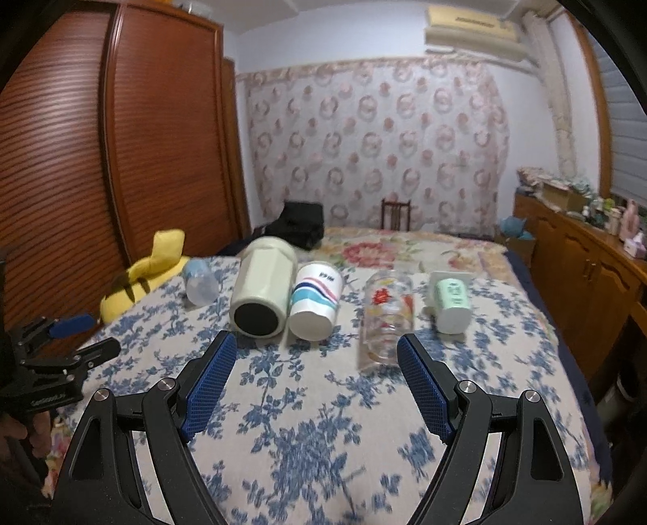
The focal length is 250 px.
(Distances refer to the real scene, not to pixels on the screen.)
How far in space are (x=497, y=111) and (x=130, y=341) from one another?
2.428 meters

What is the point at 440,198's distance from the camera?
5.929 feet

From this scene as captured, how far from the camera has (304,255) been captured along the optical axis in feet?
3.956

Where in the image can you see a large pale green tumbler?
(263,287)

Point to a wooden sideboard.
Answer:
(586, 259)

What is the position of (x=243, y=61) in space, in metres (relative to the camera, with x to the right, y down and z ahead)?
(-0.717, -2.008, 1.721)

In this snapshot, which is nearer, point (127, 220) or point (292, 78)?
point (127, 220)

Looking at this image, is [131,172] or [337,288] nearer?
[337,288]

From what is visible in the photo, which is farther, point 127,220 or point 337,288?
point 127,220

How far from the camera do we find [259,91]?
1.823m

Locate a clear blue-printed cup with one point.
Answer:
[200, 284]

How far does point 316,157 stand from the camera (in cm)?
198.6

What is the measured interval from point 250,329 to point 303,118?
207.5 cm

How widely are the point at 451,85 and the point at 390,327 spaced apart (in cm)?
212.1

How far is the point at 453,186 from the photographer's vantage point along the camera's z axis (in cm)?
172.3

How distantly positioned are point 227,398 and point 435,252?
1133 mm

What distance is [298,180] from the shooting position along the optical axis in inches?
83.44

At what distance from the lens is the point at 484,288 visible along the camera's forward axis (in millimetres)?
349

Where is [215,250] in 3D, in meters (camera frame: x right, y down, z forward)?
(-0.537, -0.091, 1.245)

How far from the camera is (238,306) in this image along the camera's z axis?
0.879ft

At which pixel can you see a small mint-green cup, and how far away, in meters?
(451, 301), 0.258 meters
